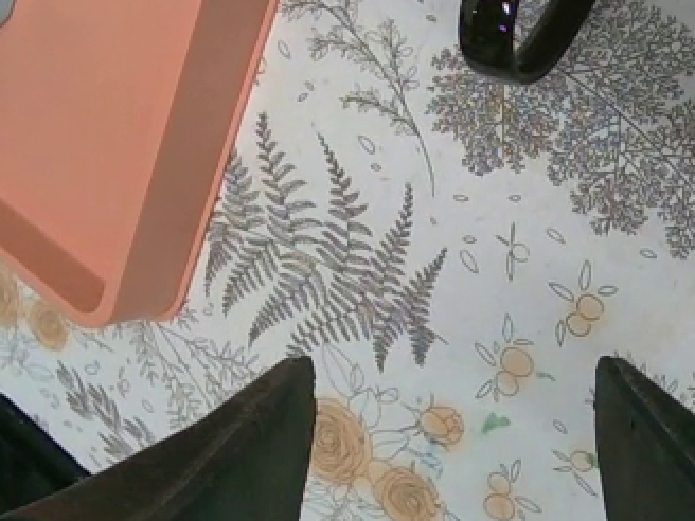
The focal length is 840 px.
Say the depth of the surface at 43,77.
15.4 in.
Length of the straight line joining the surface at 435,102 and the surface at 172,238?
5.2 in.
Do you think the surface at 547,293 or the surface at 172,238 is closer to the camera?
The surface at 547,293.
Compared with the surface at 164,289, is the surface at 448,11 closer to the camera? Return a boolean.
True
